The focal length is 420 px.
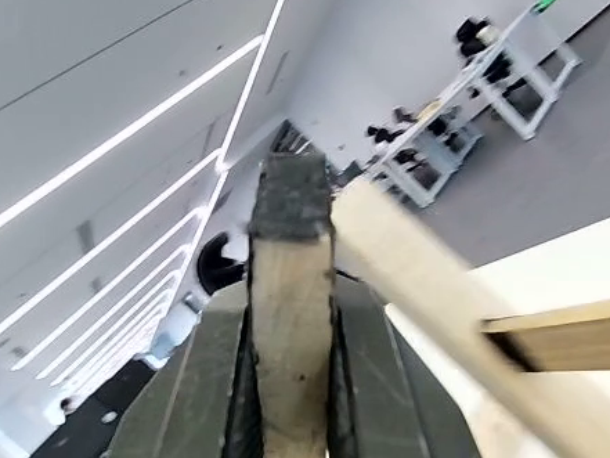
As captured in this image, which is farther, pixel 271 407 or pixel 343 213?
pixel 343 213

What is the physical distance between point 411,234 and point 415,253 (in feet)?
0.033

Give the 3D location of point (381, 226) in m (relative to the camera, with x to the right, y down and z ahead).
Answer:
(0.037, -0.001, 0.207)

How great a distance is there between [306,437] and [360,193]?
0.498 feet

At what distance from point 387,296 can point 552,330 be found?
0.226 ft

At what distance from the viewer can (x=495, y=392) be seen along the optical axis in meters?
0.195

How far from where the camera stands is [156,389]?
6.1 cm

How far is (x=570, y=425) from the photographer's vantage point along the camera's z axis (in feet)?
0.603

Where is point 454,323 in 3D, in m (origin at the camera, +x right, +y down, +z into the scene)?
(0.070, 0.044, 0.194)

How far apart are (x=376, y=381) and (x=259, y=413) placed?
0.078 ft

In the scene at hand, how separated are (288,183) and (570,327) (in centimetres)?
14.2

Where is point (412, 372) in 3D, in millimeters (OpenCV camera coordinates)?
(17, 22, 63)

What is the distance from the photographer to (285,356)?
68mm

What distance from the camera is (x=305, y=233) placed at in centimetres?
6.3

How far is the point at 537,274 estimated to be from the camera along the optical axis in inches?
18.32

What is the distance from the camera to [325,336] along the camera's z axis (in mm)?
67

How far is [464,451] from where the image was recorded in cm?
5.5

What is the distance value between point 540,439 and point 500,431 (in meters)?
0.138

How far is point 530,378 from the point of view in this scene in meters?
0.189
